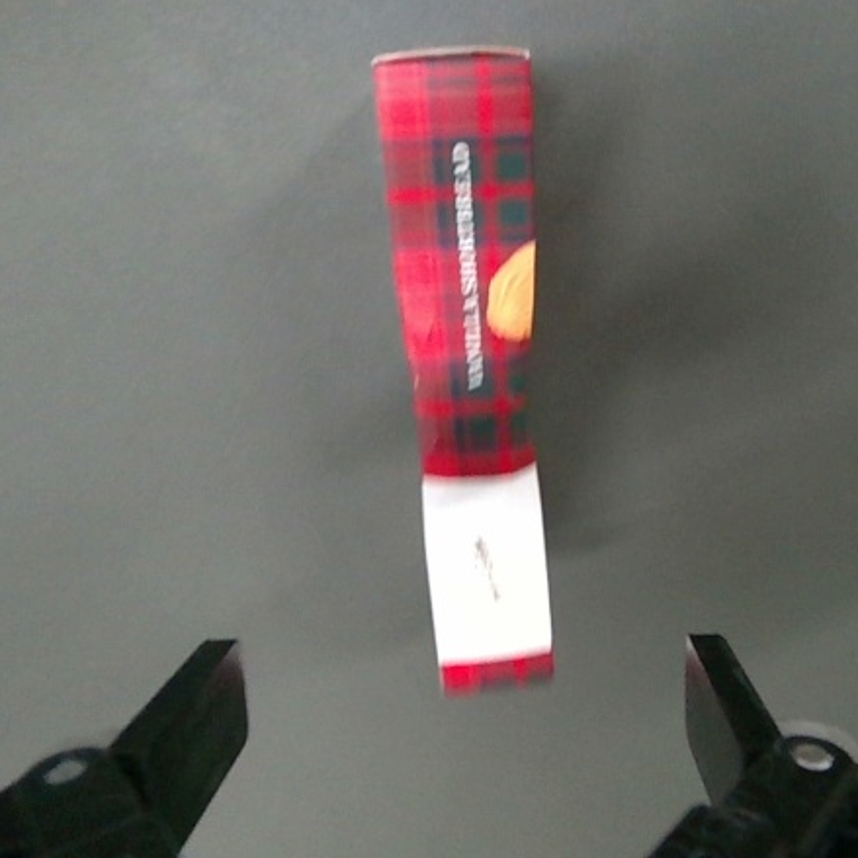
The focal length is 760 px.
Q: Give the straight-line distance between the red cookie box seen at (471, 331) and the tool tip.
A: That's about 9.1 cm.
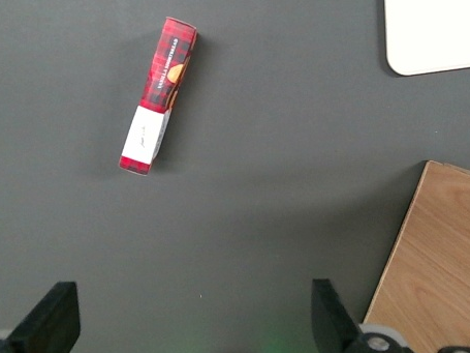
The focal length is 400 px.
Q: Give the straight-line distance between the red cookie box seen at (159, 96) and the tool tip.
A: That's about 39.6 cm.
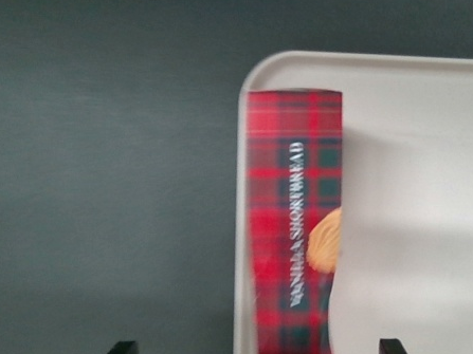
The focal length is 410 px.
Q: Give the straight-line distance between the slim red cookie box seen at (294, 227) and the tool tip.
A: That's about 5.0 cm.
